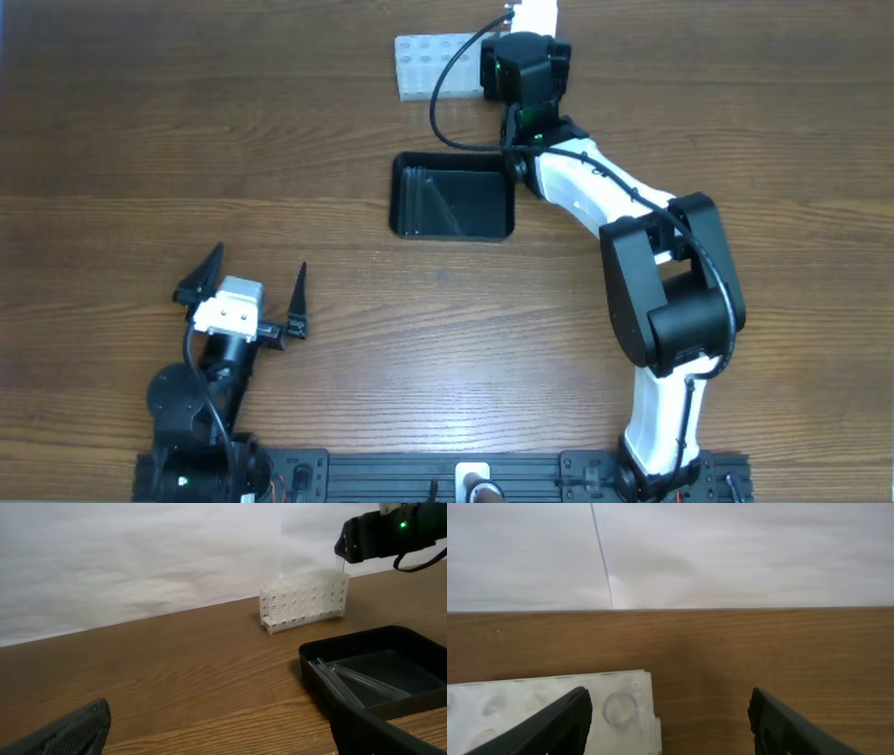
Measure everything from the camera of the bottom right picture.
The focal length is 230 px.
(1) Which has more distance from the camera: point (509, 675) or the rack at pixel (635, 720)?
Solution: Point (509, 675).
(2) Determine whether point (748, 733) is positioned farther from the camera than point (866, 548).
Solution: No.
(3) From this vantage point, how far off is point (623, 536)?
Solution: About 24.9 cm.
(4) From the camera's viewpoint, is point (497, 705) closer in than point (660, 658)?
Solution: Yes.
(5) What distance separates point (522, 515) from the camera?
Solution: About 22.6 cm.
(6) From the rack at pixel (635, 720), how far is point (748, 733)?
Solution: About 13.9 cm.
